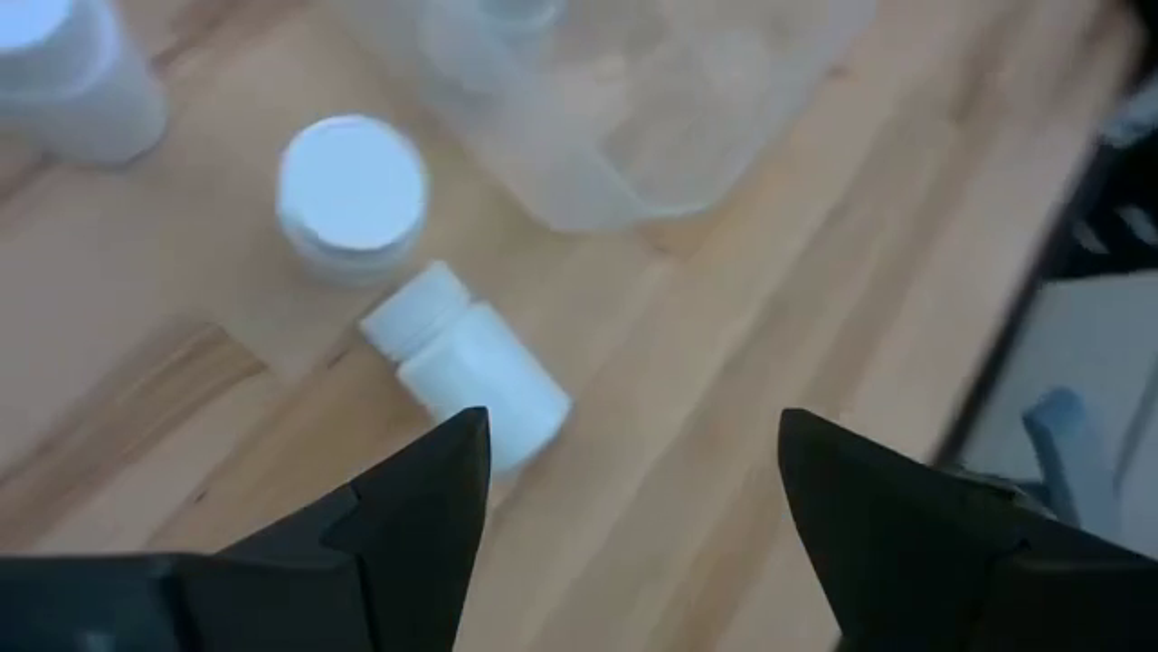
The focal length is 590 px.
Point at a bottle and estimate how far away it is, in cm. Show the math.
Location: (467, 368)
Edge pixels: (399, 290), (539, 449)
Size in the image = √((539 − 399)² + (449 − 290)²) = 212 px
Actual size ≈ 7.2 cm
Depth = focal length × actual size ÷ size in the image = 590 × 7.2 ÷ 212 = 20.0 cm
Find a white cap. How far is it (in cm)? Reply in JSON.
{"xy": [427, 305], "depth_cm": 18.9}
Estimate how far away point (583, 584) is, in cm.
25.0
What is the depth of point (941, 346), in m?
0.34
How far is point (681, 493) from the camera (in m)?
0.27
